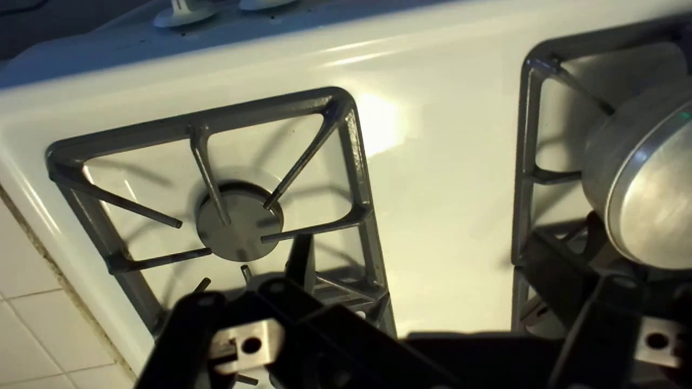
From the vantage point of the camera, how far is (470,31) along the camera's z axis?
1.026 feet

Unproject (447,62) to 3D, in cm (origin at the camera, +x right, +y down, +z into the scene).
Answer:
(8.1, -11.0, 32.4)

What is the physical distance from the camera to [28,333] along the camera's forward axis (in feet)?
1.370

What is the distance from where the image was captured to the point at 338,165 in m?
0.374

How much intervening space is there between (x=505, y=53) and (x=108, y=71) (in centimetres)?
31.2

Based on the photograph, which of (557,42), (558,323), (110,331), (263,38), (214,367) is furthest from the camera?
(558,323)

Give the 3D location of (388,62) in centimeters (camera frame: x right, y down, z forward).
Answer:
(3.3, -10.9, 31.9)

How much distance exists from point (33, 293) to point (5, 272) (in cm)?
3.2

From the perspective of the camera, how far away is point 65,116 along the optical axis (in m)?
0.316

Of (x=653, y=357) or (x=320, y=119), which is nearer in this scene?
(x=653, y=357)

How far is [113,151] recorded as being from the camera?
1.101 ft

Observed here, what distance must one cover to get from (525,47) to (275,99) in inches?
8.23

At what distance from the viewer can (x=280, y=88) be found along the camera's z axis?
1.057ft

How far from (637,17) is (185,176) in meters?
0.404

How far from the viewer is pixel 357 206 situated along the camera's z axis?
1.265 ft

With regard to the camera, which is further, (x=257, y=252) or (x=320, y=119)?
(x=257, y=252)

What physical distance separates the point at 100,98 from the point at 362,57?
20.9 centimetres

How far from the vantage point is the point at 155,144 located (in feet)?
1.106

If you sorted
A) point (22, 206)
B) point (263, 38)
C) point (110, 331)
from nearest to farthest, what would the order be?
point (263, 38) → point (22, 206) → point (110, 331)

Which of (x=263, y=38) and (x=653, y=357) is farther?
(x=263, y=38)

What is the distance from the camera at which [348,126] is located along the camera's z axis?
0.339 metres

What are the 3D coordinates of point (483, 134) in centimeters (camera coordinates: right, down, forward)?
(12.2, -5.7, 35.8)

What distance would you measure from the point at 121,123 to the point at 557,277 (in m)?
0.331
